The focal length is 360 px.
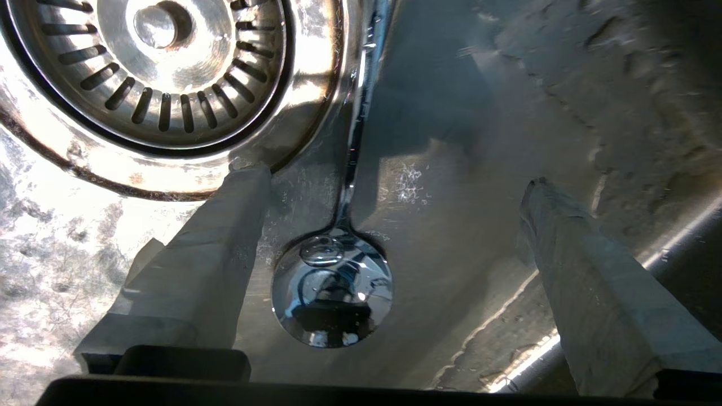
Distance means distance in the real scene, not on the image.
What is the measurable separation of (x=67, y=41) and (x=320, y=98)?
0.086 meters

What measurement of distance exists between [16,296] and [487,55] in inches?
8.31

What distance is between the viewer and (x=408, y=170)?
0.497ft

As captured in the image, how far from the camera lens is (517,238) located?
176 mm

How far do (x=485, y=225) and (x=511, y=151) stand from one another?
36 mm

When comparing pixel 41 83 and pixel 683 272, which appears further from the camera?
pixel 683 272

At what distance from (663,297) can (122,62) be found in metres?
0.173

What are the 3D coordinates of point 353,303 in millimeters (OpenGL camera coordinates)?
(-4, -44, -161)

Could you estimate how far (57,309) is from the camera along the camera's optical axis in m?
0.154

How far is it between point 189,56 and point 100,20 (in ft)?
0.094

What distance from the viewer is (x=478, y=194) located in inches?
6.32

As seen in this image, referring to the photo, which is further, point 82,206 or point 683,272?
point 683,272

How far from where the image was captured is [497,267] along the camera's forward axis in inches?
7.11

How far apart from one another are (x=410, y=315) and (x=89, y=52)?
0.173 m

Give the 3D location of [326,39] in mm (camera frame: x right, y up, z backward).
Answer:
(-13, 57, -126)

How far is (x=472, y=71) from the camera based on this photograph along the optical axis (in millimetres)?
136

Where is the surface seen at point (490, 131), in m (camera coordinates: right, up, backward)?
(0.052, 0.030, -0.148)

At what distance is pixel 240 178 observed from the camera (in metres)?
0.123

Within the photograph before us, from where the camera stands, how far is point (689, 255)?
0.585ft

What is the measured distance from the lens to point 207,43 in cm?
12.7
